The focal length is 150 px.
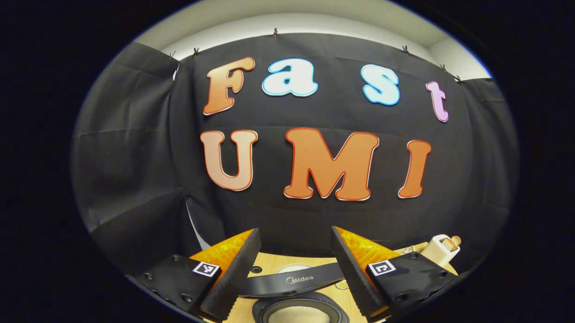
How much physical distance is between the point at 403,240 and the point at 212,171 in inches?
42.47

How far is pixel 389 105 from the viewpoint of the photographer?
477 millimetres

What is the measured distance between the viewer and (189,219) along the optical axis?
28.69 inches

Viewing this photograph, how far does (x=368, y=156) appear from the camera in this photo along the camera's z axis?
0.511 metres

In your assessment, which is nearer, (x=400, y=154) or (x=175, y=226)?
(x=400, y=154)

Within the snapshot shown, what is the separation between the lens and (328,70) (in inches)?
19.47

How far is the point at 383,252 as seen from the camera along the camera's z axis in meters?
0.075

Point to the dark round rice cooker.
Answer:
[297, 317]

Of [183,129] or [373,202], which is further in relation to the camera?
[183,129]

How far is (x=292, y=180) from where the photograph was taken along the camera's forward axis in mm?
568

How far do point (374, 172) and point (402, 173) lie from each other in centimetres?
15.0

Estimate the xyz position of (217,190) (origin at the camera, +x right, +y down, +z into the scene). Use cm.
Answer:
(-34.5, 16.0, 67.4)

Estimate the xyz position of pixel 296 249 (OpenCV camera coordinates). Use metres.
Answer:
(0.042, 0.492, 0.622)

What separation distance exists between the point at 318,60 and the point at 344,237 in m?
0.688

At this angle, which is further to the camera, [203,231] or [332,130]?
[203,231]

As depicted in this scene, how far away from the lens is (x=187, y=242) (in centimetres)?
65.8

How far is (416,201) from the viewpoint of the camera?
50.0 cm

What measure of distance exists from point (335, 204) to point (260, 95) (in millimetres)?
589
